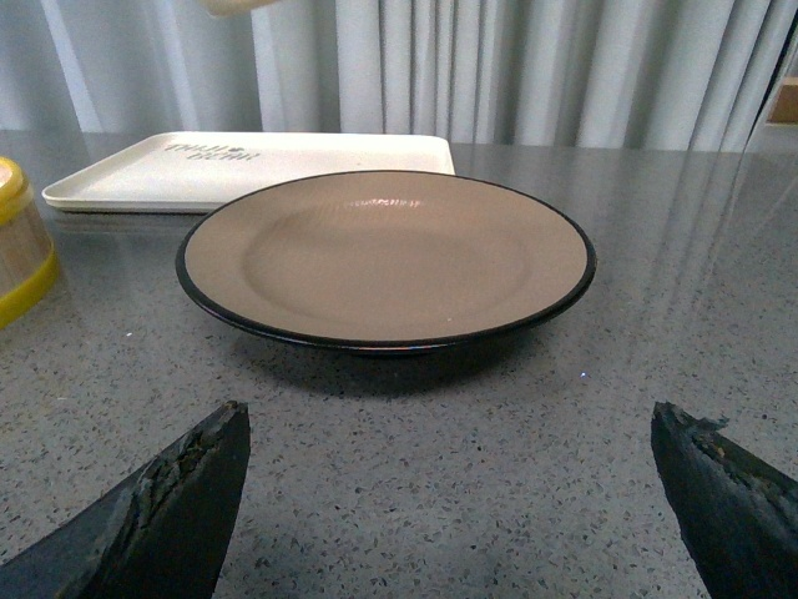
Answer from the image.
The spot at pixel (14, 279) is 2.2 centimeters above the work surface.
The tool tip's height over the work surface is 9.0 centimeters.
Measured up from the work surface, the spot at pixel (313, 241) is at 2.7 centimeters.
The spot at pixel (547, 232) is 4.6 centimeters above the work surface.
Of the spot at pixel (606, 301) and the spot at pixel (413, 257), the spot at pixel (606, 301) is lower.
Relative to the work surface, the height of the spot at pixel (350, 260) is 2.0 centimeters.
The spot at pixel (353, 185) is 5.0 centimeters above the work surface.
